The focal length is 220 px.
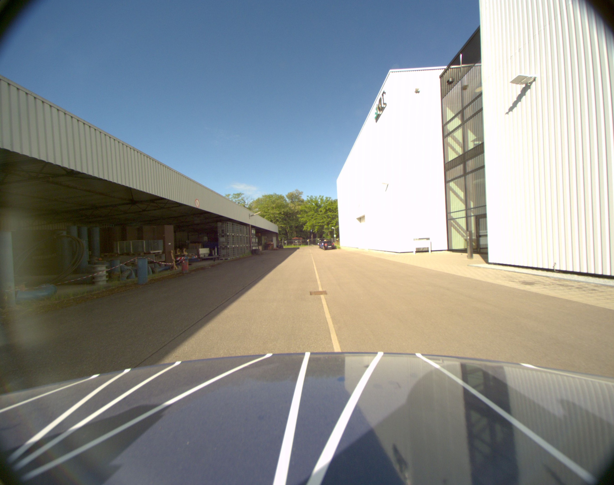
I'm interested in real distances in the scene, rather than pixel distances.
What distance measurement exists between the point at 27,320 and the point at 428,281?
11.0m

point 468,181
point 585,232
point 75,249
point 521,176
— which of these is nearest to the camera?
point 585,232

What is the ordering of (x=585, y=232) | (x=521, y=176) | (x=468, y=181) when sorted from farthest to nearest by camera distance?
(x=468, y=181) > (x=521, y=176) > (x=585, y=232)

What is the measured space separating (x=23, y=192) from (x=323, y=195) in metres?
60.6

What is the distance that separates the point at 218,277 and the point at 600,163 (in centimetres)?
1300

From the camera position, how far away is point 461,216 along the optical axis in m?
16.9

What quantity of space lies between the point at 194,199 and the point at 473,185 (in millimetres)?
20438

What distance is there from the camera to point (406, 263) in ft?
40.5

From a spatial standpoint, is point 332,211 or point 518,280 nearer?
point 518,280

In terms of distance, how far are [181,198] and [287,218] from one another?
64966 millimetres

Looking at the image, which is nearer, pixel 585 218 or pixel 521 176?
pixel 585 218

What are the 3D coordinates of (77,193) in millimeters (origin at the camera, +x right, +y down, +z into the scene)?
(-13865, -3073, 12981)

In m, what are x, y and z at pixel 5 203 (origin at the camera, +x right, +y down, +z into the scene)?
(-18.14, -2.48, 12.90)

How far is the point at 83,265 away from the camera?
9.39 meters

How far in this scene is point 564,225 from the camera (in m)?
5.96

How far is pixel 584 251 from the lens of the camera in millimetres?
5569

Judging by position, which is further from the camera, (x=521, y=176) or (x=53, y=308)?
(x=521, y=176)

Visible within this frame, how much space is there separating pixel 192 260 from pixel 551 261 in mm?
17540

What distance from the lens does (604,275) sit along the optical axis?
5.25 metres

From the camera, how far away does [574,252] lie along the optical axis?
228 inches

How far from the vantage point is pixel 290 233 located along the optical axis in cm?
7739

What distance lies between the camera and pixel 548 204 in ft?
20.9

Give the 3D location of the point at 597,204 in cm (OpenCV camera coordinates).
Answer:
(707, -98, 528)
